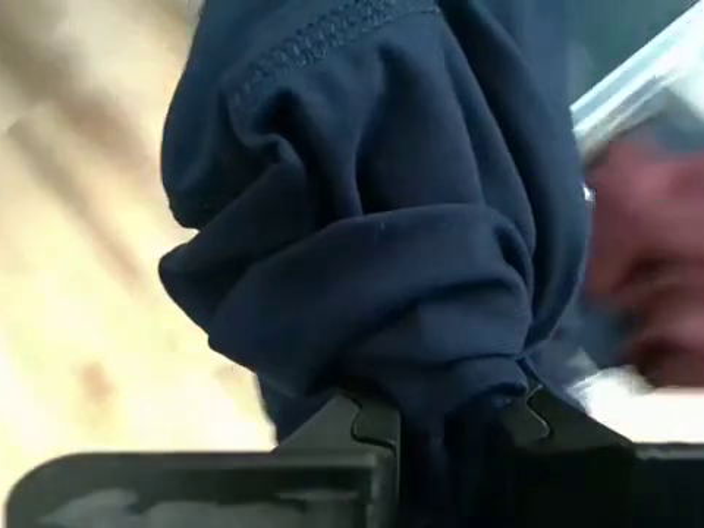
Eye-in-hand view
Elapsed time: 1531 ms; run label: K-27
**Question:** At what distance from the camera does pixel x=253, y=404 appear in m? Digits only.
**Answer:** 0.36

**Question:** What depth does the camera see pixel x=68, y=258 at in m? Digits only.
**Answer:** 0.39

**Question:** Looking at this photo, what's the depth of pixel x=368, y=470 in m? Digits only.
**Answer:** 0.03

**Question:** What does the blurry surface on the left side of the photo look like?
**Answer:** It looks like a light, wood-coloured surface with some darker brown patches.

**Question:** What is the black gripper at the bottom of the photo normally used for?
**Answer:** It is used for grasping and holding objects.

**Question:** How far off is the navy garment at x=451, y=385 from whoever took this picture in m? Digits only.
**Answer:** 0.08

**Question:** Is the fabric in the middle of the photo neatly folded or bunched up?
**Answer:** Bunched up

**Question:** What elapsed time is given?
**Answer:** The elapsed time given is 1531 ms.

